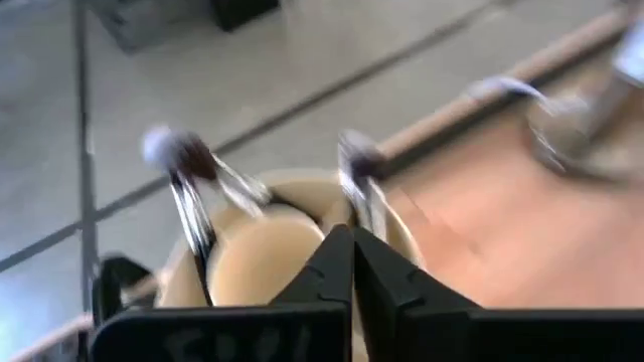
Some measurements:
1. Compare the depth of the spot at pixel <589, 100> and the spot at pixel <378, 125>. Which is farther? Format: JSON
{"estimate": "spot at pixel <378, 125>"}
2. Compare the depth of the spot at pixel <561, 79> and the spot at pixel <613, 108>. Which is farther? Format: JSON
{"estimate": "spot at pixel <561, 79>"}
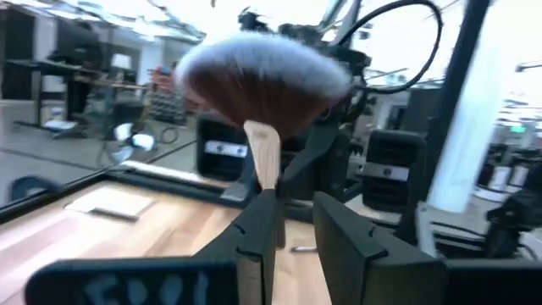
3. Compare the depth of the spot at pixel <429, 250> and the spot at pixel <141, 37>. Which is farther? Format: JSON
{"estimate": "spot at pixel <141, 37>"}
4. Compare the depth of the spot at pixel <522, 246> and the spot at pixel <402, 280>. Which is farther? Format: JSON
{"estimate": "spot at pixel <522, 246>"}
